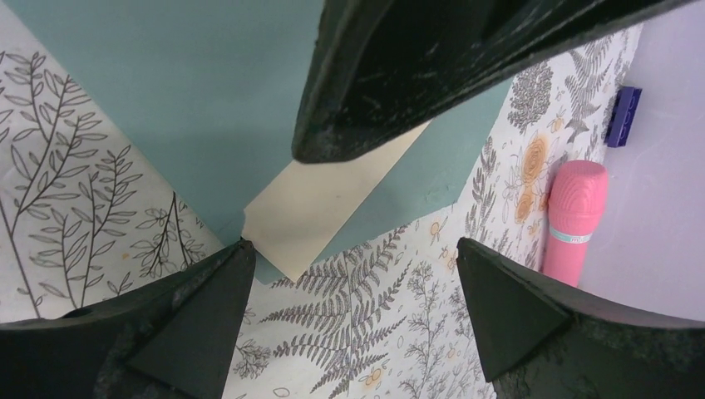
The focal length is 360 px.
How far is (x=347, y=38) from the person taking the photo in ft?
0.15

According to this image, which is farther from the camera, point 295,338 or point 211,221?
point 295,338

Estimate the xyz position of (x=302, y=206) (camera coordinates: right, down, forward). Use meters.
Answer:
(-0.024, 0.001, 0.164)

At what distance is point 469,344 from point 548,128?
7.89 inches

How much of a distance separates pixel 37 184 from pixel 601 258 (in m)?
0.52

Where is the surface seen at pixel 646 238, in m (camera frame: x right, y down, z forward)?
(0.326, 0.040, 0.399)

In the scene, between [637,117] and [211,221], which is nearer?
[211,221]

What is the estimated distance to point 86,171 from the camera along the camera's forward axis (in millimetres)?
109

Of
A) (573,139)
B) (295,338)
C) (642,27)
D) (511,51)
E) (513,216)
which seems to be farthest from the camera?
(642,27)

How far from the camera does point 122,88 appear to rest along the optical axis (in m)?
0.11

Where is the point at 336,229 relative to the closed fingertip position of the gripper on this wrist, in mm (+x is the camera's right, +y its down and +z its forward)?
(-9, -6, 31)

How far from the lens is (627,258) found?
0.42 meters

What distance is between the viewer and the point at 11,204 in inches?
3.96

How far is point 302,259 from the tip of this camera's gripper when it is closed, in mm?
35

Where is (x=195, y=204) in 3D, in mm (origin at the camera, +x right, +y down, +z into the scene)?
(-59, 0, 133)

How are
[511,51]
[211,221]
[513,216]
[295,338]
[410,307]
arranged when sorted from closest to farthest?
1. [511,51]
2. [211,221]
3. [295,338]
4. [410,307]
5. [513,216]

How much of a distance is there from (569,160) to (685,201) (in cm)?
14.3

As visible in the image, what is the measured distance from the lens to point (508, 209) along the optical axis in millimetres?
295

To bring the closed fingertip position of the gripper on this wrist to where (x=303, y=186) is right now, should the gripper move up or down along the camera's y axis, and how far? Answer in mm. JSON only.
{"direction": "up", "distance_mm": 26}

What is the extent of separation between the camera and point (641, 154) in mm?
393

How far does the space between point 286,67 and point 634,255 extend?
45.6 cm

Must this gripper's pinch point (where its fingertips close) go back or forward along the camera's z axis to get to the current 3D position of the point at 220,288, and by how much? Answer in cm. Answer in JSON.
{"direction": "back", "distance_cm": 3.5}

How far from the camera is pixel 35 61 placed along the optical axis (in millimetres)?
95

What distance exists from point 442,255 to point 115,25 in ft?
0.71

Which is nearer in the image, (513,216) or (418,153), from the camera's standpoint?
(418,153)

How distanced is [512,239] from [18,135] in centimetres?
32.3

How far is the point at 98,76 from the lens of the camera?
10.4 cm
